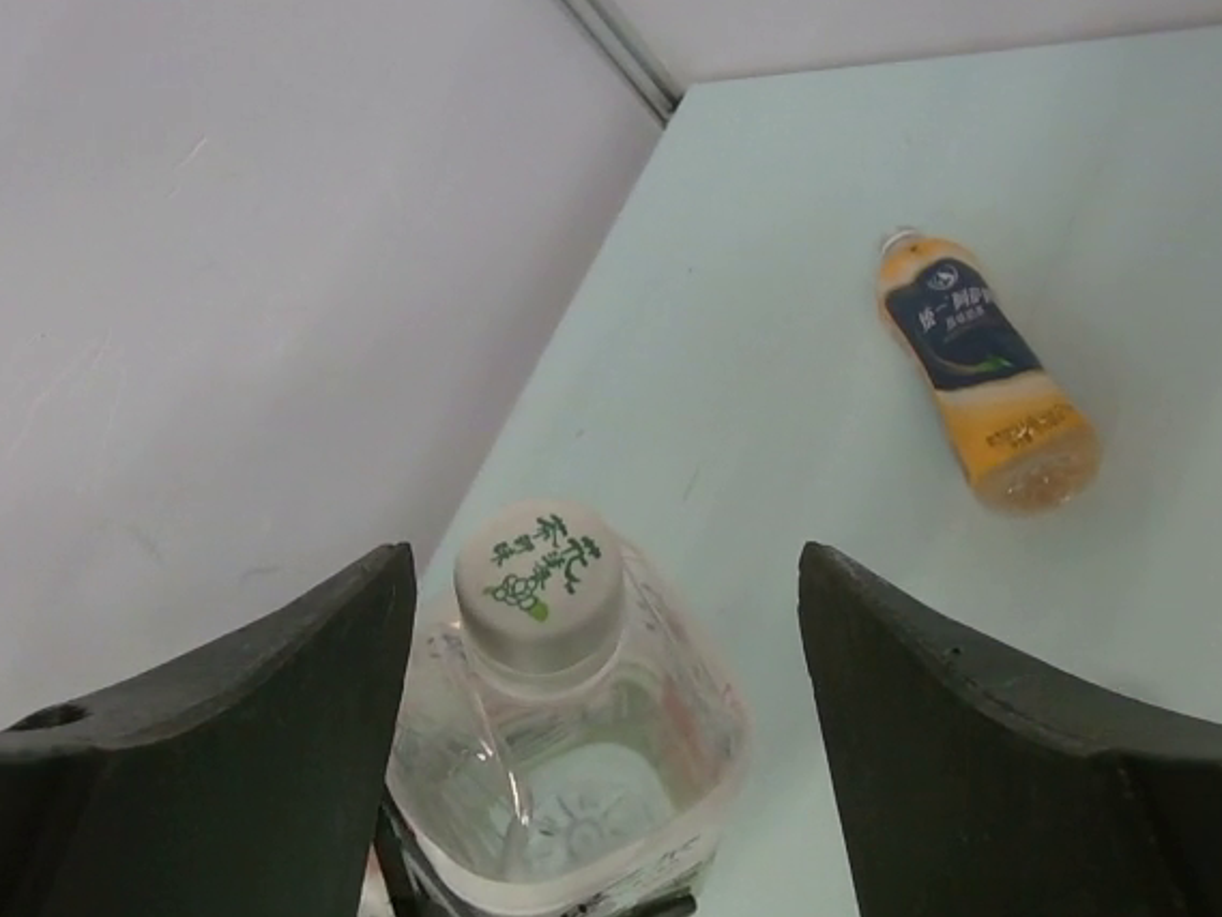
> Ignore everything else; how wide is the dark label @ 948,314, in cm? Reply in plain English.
The real width of the dark label @ 948,314 is roughly 5.0 cm.
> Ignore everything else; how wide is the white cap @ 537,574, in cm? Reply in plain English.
The real width of the white cap @ 537,574 is roughly 3.0 cm.
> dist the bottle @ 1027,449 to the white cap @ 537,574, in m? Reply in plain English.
From the bottle @ 1027,449 to the white cap @ 537,574 it is 0.348 m.
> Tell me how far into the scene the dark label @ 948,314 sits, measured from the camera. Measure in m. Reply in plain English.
The dark label @ 948,314 has a depth from the camera of 0.484 m.
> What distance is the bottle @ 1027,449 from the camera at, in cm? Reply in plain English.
The distance between the lens and the bottle @ 1027,449 is 41.9 cm.
